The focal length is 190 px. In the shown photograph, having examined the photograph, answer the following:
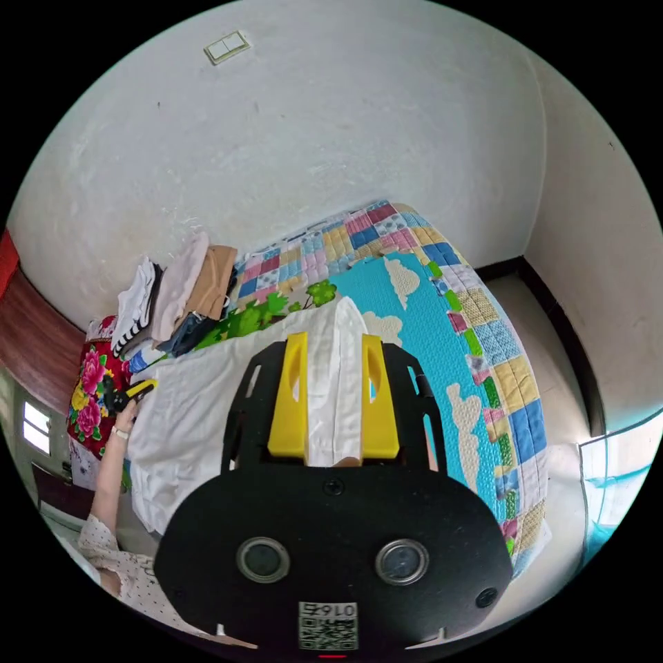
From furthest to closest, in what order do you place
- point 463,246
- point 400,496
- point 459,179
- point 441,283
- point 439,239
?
point 463,246, point 459,179, point 439,239, point 441,283, point 400,496

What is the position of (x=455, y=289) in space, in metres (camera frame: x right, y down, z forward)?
(0.266, -0.106, 0.377)

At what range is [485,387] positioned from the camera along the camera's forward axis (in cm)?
26.2

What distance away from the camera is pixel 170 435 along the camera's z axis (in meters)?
0.390

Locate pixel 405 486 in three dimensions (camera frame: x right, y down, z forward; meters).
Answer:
(0.020, 0.043, 0.044)

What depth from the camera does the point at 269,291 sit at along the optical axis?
630 millimetres

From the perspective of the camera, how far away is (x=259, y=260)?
780 mm

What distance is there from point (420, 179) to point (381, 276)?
1.915ft

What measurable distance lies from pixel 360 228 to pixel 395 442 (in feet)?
2.283

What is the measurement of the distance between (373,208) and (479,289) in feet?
1.607

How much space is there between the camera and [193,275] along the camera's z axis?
58.3cm

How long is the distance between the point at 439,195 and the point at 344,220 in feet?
1.550

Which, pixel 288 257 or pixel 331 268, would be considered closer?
pixel 331 268

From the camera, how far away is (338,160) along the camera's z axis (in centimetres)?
53.8

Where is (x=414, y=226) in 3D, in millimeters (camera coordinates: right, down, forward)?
(245, -340, 518)

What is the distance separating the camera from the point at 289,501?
41mm

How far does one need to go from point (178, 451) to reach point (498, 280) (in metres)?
2.134

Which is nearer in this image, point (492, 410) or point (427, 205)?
point (492, 410)

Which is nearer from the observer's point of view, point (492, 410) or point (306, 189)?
point (492, 410)

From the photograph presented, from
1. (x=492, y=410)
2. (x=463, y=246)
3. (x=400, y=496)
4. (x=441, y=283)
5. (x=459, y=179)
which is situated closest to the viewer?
(x=400, y=496)

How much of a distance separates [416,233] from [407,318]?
0.310 m

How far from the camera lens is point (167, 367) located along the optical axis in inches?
23.90

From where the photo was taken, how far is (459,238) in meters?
0.892
